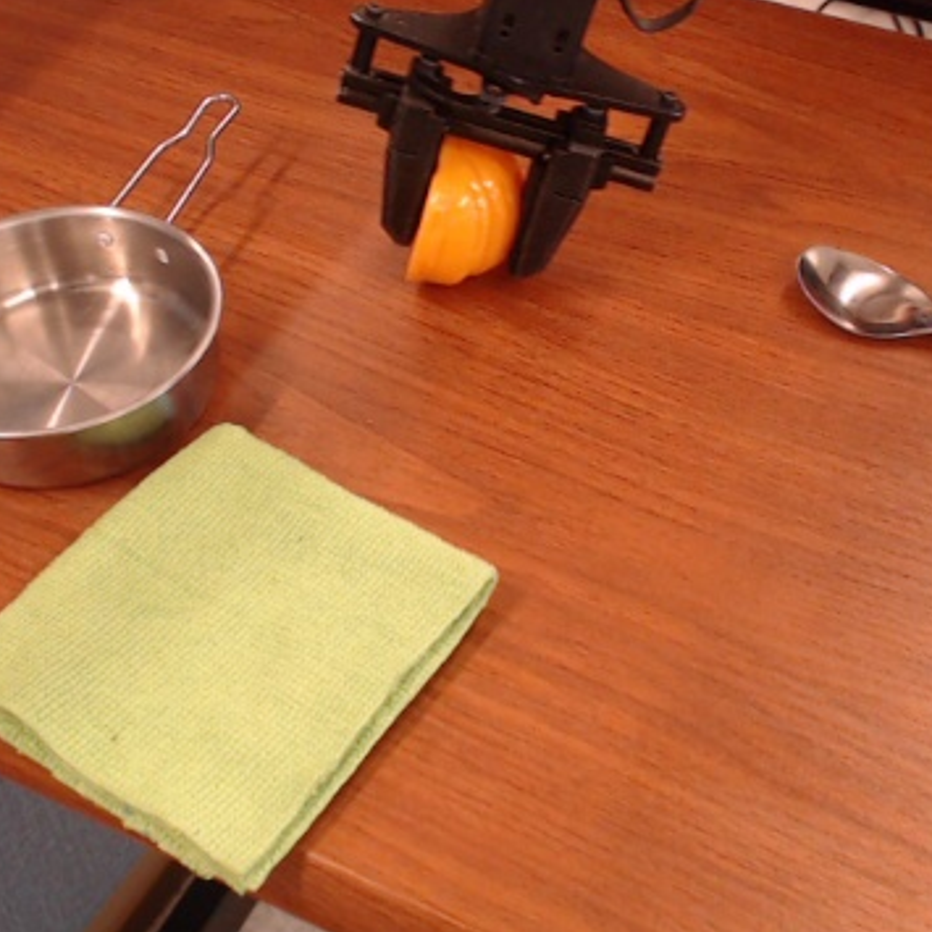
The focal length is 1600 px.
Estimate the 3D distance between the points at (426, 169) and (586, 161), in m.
0.048
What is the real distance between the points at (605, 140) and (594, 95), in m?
0.016
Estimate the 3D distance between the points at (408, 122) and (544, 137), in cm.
4.2
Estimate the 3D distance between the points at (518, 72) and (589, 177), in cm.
3.9
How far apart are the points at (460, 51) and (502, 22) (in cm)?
1.7
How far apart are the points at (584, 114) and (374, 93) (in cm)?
6.3
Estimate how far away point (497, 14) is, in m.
0.454
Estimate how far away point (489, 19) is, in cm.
45.6
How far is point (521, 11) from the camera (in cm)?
45.3
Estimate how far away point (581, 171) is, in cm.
47.9
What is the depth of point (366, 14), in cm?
46.5
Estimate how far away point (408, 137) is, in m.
0.474
